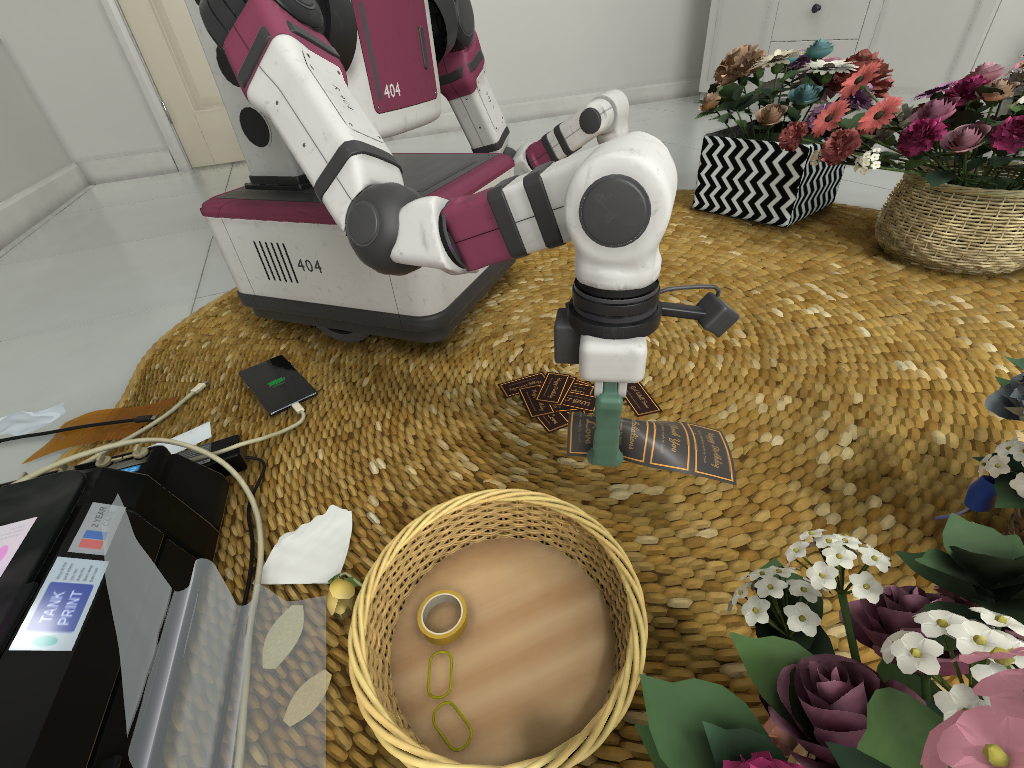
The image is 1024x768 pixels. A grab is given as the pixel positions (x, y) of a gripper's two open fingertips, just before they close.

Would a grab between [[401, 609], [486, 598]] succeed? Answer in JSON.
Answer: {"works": false, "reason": "blocked"}

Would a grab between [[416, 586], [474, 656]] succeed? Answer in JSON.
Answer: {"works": false, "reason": "blocked"}

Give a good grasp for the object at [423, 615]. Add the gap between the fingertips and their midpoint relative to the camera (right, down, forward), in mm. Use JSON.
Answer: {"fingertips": [[427, 672], [457, 574]], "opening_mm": 87, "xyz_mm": [-60, 208, 412]}

